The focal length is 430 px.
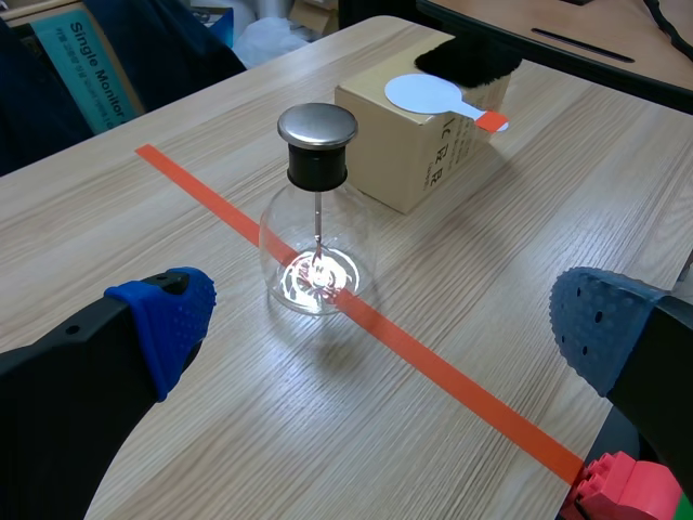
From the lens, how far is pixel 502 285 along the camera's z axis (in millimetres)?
375

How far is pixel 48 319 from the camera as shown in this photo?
13.56 inches

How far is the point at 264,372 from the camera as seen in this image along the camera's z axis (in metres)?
0.32

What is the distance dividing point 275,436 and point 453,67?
363 mm

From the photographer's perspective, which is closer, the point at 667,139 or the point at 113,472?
the point at 113,472

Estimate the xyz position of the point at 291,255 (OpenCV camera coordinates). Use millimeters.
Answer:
(-43, -10, 312)

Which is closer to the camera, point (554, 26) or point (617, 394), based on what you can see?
point (617, 394)

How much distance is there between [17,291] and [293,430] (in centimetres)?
27.2

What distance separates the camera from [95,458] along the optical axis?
7.5 centimetres

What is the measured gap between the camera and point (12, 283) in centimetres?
36.7

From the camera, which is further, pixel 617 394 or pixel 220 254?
pixel 220 254

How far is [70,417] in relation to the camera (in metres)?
0.07

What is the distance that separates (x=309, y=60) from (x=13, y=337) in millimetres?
518

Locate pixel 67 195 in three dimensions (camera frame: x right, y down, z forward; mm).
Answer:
(-294, -77, 439)

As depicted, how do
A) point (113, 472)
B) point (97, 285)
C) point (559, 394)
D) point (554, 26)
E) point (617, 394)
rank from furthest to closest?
point (554, 26)
point (97, 285)
point (559, 394)
point (113, 472)
point (617, 394)

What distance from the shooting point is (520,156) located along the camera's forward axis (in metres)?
0.50

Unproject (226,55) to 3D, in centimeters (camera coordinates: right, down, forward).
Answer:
(-21.1, -36.4, 72.0)

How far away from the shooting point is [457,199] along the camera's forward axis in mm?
447

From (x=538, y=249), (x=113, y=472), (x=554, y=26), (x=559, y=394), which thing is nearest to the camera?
(x=113, y=472)

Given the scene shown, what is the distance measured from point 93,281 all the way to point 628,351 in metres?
0.40

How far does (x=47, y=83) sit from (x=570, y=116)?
0.65 m

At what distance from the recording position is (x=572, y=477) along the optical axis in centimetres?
27.6

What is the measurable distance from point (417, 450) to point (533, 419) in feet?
0.28
